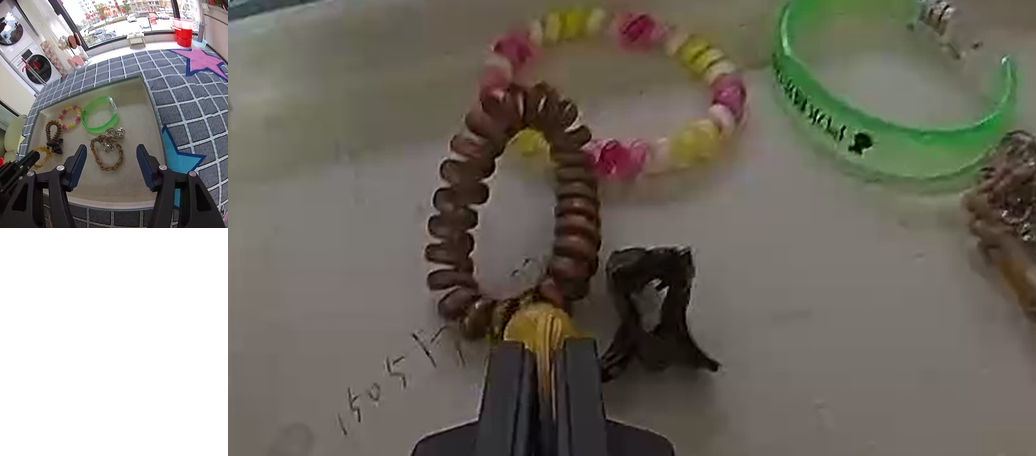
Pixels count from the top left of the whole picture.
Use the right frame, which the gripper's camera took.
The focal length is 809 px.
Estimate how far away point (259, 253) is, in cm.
19.4
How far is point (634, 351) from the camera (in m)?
0.166
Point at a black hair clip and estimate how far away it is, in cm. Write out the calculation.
Position in the image: (654, 312)
Edge pixels: (652, 247), (662, 370)
Apparent size = √((662 − 652)² + (370 − 247)²) = 123 px
Actual size ≈ 2.6 cm
Distance = focal length × actual size ÷ apparent size = 809 × 2.6 ÷ 123 = 17.1 cm
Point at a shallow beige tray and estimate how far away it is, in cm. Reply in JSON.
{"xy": [871, 440], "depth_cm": 15.5}
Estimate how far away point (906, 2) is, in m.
0.233
